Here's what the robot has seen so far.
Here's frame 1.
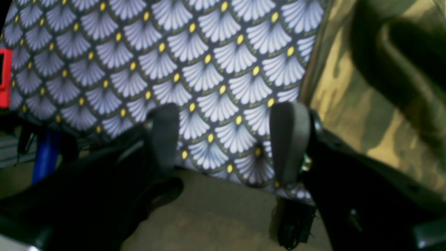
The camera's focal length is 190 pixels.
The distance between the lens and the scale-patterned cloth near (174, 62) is 15.4cm.
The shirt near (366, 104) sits 13.3cm from the camera.
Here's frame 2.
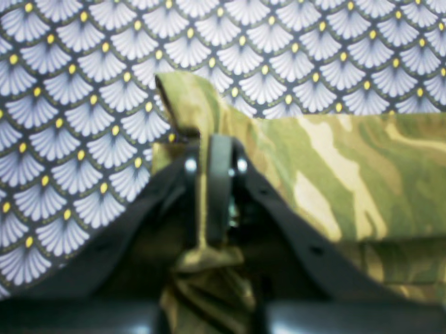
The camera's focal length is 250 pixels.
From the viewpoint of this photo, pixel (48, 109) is 16.7cm away.
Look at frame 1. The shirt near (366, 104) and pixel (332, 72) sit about 3.4cm from each other.
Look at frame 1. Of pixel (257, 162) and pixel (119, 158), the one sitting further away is pixel (257, 162).
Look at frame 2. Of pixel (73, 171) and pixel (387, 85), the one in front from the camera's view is pixel (73, 171).
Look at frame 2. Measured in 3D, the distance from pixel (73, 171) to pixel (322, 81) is 18.7cm.
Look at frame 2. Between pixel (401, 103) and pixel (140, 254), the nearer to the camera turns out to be pixel (140, 254).
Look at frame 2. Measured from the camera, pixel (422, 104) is 19.1cm away.
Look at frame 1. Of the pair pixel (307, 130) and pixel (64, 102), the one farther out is pixel (64, 102).
